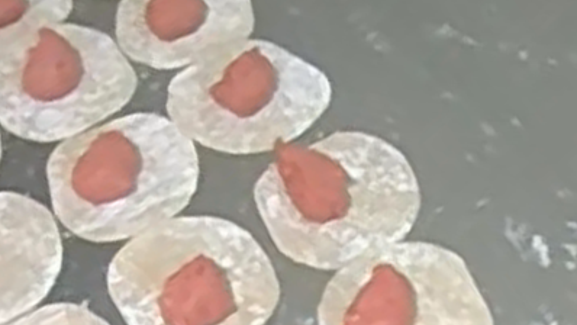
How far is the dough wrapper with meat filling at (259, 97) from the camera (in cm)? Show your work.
Edge pixels: (166, 99), (331, 99)
Actual size ~ 9.5 cm
Size in pixels = 331 - 166 = 165 px
Focal length ~ 1160 px
Distance = focal length * actual size / size in pixels = 1160 * 9.5 / 165 = 66.8 cm
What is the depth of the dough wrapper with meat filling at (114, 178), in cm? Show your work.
Edge pixels: (51, 210), (195, 146)
Actual size ~ 8.7 cm
Size in pixels = sqrt((195 - 51)**2 + (210 - 146)**2) = 158 px
Distance = focal length * actual size / size in pixels = 1160 * 8.7 / 158 = 63.9 cm
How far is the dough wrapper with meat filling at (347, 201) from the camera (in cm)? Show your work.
Edge pixels: (254, 201), (420, 201)
Actual size ~ 8.9 cm
Size in pixels = 420 - 254 = 166 px
Distance = focal length * actual size / size in pixels = 1160 * 8.9 / 166 = 62.2 cm
